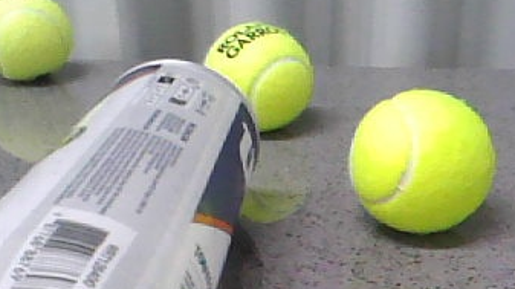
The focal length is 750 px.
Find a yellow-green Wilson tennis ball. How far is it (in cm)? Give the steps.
Pixel: (254, 54)
Endpoints: (231, 28), (300, 111)
Span in pixels = √((300 - 231)² + (111 - 28)²) = 108 px
Actual span ≈ 6.2 cm
Distance = focal length × actual span / span in pixels = 750 × 6.2 / 108 = 43.1 cm
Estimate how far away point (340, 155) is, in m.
0.431
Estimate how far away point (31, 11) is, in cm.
50.8
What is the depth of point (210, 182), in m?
0.233
